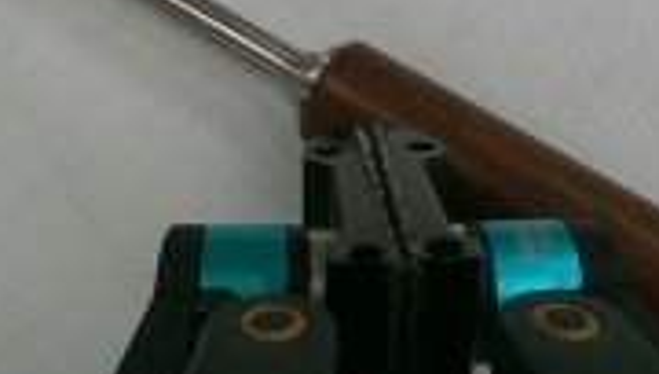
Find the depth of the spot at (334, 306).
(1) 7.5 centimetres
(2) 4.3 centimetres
1

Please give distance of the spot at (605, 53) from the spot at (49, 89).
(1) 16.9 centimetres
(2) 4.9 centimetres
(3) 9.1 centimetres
3

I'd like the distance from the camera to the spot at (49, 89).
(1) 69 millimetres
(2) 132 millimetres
2

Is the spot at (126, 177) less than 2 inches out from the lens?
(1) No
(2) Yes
1

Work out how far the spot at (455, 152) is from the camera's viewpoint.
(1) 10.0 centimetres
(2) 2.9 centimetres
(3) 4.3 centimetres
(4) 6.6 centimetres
1

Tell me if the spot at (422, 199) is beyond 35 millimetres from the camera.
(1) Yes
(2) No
1

